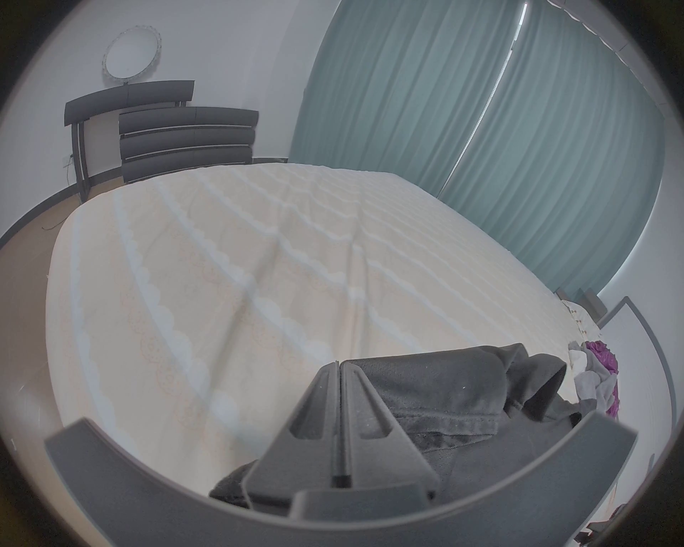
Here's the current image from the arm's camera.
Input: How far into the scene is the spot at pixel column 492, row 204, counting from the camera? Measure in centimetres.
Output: 106.0 cm.
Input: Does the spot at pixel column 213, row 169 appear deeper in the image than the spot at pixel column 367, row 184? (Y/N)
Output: N.
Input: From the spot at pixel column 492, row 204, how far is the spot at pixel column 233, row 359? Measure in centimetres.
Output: 161.4 cm.
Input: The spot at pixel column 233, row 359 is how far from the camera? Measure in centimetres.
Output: 11.1 cm.
